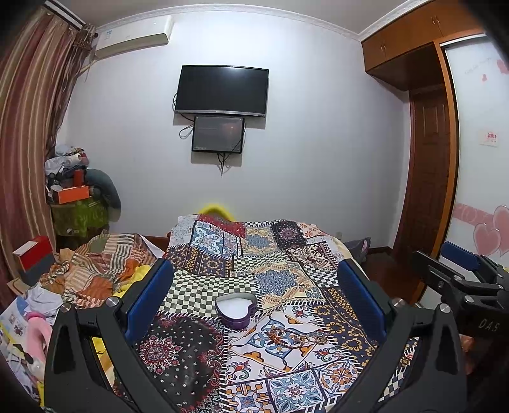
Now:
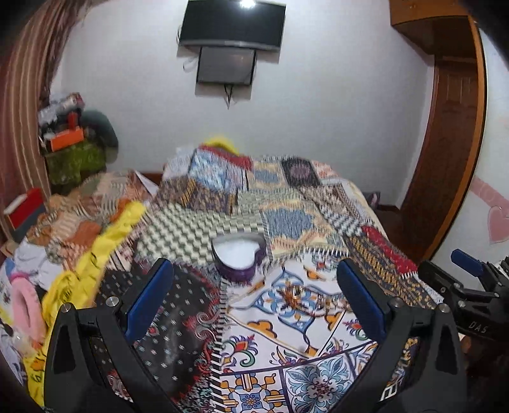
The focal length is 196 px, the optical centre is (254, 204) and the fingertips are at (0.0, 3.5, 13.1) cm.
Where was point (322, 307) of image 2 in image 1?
[298, 342]
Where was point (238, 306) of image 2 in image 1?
[237, 344]
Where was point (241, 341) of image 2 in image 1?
[239, 364]
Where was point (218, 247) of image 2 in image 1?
[220, 304]
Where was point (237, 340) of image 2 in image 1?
[237, 364]
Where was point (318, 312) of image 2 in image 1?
[295, 345]
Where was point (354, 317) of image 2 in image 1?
[322, 347]
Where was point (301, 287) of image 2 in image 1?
[283, 330]
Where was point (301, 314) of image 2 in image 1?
[282, 347]
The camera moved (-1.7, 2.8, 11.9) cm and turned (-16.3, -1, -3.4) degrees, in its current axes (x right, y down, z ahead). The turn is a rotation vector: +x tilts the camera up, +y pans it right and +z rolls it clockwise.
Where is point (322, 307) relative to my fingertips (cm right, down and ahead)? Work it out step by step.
In image 1: (298, 342)
Lens distortion: too large to triangulate
Estimated depth ≈ 22.4 cm
Right of the camera ≈ 9.0 cm
Down from the camera ≈ 13.7 cm
From the fingertips = (right, down, depth) - fingertips = (9.0, 13.7, 22.4) - (0.0, 3.5, 13.1) = (9.0, 10.2, 9.3) cm
Between the fingers? no
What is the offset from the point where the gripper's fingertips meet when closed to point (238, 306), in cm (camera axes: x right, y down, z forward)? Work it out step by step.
In image 1: (237, 344)
Lens distortion: too large to triangulate
Estimated depth ≈ 23.8 cm
Right of the camera ≈ -2.2 cm
Down from the camera ≈ 13.7 cm
From the fingertips = (right, down, depth) - fingertips = (-2.2, 13.7, 23.8) - (0.0, 3.5, 13.1) = (-2.2, 10.2, 10.7) cm
Between the fingers? no
